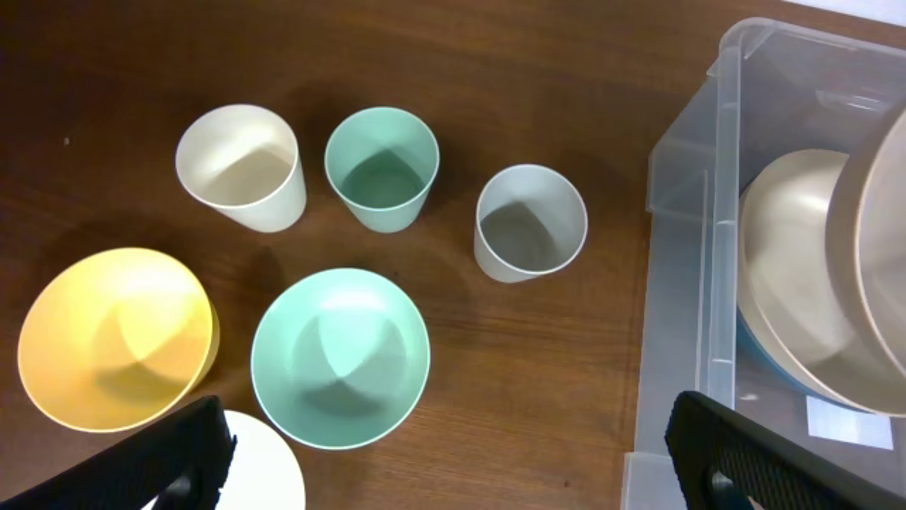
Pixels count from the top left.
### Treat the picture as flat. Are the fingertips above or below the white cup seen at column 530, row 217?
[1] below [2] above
1

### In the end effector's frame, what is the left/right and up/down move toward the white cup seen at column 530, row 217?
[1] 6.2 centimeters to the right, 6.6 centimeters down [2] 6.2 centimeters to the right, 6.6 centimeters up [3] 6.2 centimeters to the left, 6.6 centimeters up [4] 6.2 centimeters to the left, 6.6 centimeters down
1

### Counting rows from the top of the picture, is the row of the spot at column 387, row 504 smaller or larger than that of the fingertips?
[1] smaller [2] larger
2

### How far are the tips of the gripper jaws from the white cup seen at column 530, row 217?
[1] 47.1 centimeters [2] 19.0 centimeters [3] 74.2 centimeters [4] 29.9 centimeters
4

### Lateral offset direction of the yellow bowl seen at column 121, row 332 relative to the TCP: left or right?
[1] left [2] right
1

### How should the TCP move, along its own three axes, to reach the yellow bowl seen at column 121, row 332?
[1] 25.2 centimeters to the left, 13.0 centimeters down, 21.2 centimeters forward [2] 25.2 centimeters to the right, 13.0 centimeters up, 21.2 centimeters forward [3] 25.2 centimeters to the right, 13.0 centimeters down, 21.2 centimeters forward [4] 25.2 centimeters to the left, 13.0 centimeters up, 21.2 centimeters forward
1

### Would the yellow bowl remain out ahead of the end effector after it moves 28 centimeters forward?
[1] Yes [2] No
2

